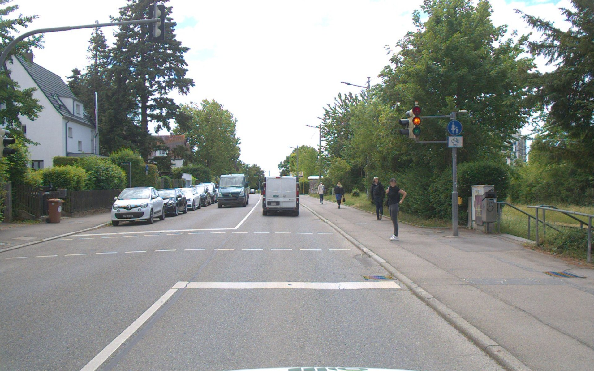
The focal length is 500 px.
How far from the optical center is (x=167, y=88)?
53146 millimetres

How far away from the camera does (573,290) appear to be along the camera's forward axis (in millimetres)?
7137

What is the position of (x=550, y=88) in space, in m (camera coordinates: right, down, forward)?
(5.47, -1.97, 11.00)

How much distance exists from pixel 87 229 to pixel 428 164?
15.3 m

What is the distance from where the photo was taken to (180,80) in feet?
178

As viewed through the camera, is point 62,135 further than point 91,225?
Yes

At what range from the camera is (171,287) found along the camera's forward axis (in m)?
7.57

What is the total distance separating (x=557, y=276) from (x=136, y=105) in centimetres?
5099

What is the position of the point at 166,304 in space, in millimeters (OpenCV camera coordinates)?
(-1758, 1509, 6475)

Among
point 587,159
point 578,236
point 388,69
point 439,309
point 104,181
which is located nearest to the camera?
point 439,309

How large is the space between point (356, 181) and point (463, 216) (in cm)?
4265

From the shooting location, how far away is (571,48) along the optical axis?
1091 cm

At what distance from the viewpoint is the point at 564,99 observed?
424 inches

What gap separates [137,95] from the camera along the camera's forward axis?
5274 centimetres

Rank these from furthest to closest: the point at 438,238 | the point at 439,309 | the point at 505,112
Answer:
the point at 505,112 → the point at 438,238 → the point at 439,309

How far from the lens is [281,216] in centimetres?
2446

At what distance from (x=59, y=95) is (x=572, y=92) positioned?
146 ft

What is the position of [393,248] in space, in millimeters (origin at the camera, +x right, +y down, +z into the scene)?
(2163, 1496, 11809)

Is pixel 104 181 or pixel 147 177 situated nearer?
pixel 104 181

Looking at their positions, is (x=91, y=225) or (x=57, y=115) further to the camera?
(x=57, y=115)

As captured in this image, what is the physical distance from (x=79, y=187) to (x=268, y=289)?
811 inches

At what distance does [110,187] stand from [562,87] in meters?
25.0

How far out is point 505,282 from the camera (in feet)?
25.2
